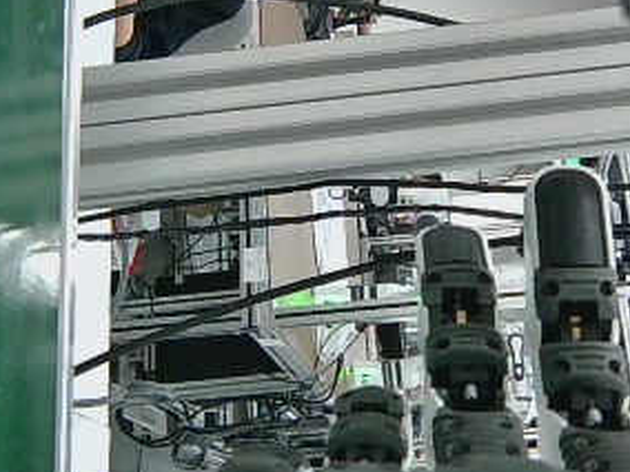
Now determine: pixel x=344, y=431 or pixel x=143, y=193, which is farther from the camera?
Pixel x=143, y=193
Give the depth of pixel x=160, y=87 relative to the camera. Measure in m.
~0.479 meters
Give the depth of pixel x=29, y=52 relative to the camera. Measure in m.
~0.294 meters
